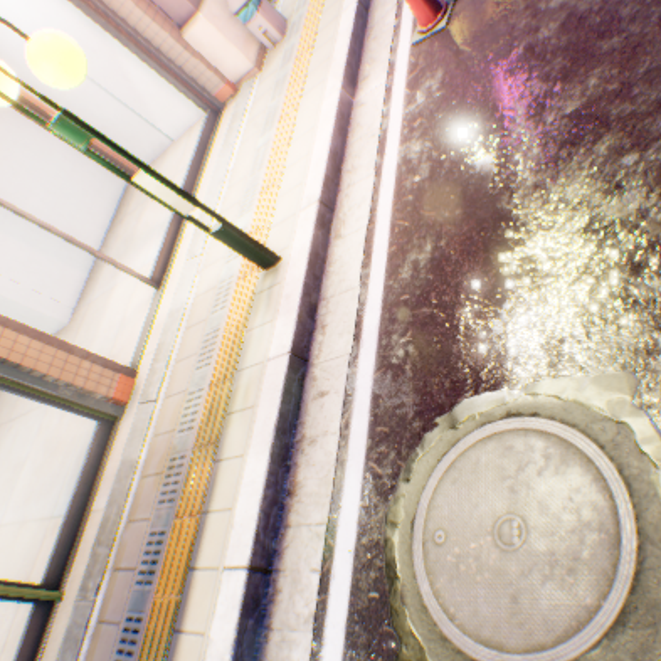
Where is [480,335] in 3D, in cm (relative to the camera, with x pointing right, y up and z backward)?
(81, -3, -282)

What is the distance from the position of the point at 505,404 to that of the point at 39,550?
482cm

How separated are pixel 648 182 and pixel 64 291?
303 inches

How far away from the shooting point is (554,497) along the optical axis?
7.00 ft

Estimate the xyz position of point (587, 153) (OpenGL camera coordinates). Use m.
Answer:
(1.40, 0.95, -2.84)

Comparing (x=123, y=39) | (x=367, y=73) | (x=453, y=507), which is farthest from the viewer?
(x=123, y=39)

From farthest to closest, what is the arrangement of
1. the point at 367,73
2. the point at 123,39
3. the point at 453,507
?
the point at 123,39 → the point at 367,73 → the point at 453,507

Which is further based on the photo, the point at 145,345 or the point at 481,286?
the point at 145,345

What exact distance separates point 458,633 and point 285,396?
1.83 m

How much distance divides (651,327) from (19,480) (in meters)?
6.94

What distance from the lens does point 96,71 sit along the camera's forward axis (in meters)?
7.71

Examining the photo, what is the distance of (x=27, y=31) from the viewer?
738 cm

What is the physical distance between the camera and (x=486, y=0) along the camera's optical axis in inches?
170

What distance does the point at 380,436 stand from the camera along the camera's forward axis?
301 centimetres

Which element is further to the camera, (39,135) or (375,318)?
(39,135)

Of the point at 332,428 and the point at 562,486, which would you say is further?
the point at 332,428

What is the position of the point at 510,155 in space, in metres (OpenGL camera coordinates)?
(1.12, 1.07, -3.29)

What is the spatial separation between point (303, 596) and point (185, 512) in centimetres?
120

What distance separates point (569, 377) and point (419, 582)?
1.17 m

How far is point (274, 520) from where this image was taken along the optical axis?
3.22m

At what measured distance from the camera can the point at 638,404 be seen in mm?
2050

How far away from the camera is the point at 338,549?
2.86 meters

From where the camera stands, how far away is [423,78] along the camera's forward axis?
449 centimetres
